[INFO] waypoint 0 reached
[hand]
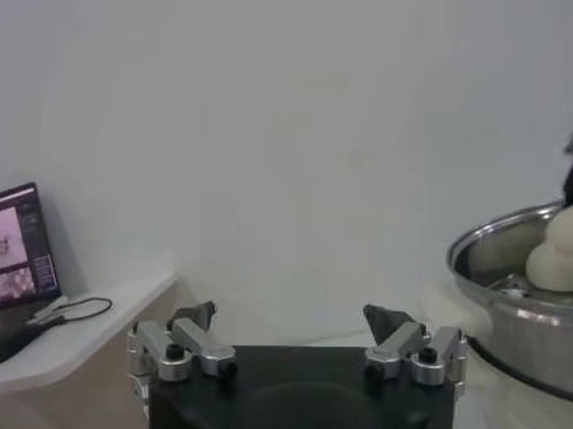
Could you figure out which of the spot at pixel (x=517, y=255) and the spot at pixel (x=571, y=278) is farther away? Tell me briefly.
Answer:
The spot at pixel (x=517, y=255), I'd say.
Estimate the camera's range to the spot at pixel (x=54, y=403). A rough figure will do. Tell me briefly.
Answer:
Its depth is about 893 millimetres.
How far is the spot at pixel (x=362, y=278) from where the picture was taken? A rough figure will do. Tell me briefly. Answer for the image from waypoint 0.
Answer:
Somewhere near 730 millimetres.
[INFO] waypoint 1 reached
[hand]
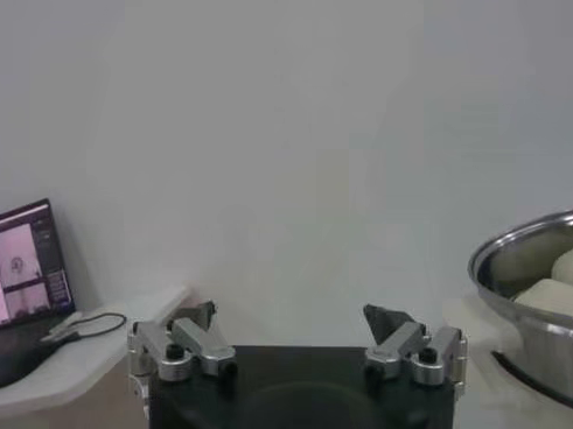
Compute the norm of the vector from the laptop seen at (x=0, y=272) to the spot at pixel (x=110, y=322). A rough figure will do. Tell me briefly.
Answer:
342 millimetres
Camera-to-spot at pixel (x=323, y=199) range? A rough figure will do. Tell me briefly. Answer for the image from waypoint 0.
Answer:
714 millimetres.
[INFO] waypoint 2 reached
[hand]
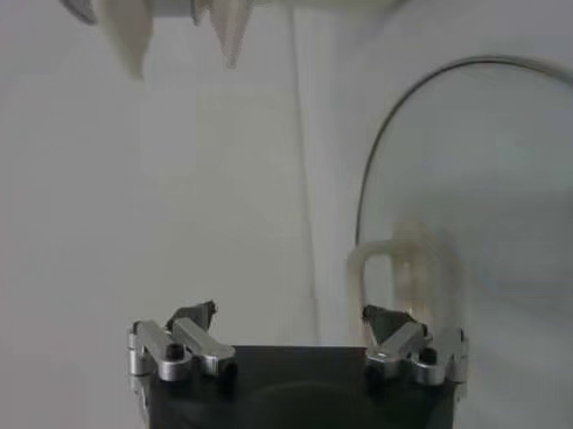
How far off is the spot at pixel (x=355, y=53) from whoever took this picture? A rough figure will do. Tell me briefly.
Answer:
The depth is 349 millimetres.
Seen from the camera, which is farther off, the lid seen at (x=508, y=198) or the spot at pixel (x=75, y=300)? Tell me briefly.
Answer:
The more distant is the spot at pixel (x=75, y=300).
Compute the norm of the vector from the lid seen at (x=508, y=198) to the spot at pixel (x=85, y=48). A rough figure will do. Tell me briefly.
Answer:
About 538 millimetres, straight-line.
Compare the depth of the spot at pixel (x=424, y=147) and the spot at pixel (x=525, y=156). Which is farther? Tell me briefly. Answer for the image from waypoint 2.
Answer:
The spot at pixel (x=424, y=147), it's more distant.
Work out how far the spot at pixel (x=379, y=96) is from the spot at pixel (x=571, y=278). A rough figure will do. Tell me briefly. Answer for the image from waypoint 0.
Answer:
Estimated: 402 millimetres.
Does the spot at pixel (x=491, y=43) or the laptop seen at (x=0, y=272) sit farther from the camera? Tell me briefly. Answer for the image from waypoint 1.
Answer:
Probably the laptop seen at (x=0, y=272).
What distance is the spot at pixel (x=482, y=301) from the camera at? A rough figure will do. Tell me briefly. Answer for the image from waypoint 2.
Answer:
Approximately 231 millimetres.
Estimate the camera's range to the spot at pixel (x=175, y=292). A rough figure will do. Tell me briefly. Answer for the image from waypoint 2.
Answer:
541 millimetres from the camera.
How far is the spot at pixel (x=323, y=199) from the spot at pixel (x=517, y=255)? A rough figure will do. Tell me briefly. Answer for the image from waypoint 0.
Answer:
Straight line: 338 millimetres.
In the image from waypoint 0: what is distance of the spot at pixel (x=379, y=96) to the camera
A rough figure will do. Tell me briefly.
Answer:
That's 664 millimetres.
